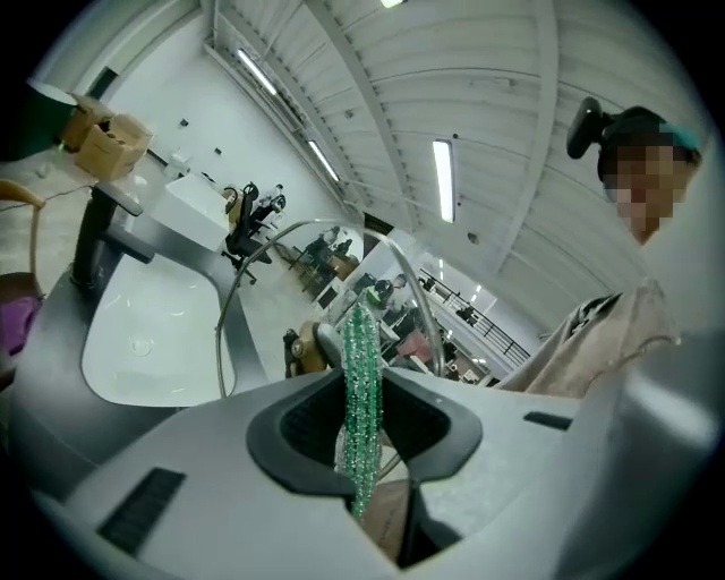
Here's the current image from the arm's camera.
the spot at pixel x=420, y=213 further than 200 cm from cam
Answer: yes
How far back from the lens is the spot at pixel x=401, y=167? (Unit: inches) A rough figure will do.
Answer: about 97 in
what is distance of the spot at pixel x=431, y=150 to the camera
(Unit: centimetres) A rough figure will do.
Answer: about 180 cm
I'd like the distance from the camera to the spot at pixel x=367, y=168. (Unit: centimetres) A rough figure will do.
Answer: about 330 cm
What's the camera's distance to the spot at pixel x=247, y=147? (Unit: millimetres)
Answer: about 3030 mm
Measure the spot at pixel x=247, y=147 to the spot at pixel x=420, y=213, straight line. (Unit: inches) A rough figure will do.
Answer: about 176 in
